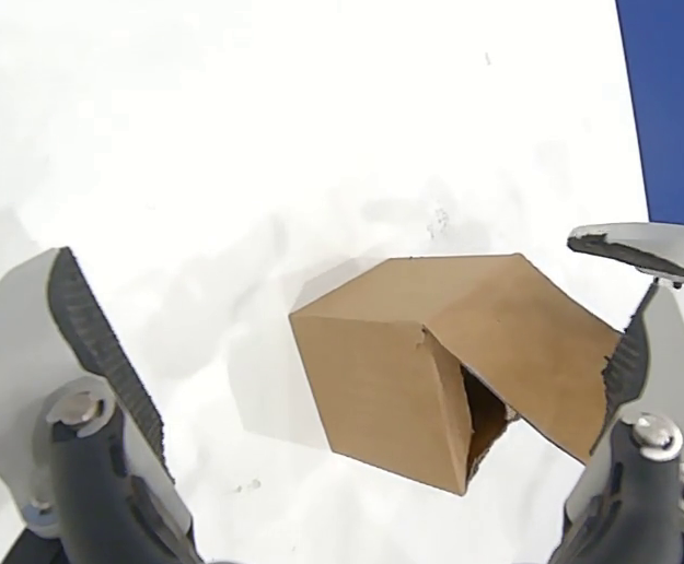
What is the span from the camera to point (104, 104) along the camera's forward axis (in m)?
0.19

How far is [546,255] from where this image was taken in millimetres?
434

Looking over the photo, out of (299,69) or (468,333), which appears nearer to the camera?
(468,333)

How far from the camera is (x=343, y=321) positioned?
0.726 ft

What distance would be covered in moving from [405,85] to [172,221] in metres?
0.17

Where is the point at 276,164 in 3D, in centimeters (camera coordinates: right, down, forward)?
(-3.0, -5.4, 24.3)

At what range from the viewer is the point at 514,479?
1.344ft

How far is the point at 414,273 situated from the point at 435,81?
0.464ft

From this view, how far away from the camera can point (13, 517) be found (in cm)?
17.5

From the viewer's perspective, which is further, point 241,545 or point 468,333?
point 241,545

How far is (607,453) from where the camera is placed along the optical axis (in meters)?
0.08

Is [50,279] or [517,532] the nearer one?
[50,279]

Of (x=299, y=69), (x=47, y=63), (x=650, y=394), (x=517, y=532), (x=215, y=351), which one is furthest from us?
(x=517, y=532)

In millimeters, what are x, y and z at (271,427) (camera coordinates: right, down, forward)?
(-32, 68, 247)

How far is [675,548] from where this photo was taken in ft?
0.21

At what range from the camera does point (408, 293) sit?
0.23m

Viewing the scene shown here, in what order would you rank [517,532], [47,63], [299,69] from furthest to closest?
1. [517,532]
2. [299,69]
3. [47,63]

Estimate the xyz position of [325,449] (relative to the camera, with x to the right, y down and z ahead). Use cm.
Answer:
(-0.8, 8.6, 27.0)

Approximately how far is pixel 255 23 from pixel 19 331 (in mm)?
192

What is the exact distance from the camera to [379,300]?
0.755 feet

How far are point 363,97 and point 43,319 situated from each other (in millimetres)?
229

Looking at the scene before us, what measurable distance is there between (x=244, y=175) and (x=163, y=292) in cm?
6.2

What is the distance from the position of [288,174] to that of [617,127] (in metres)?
0.45
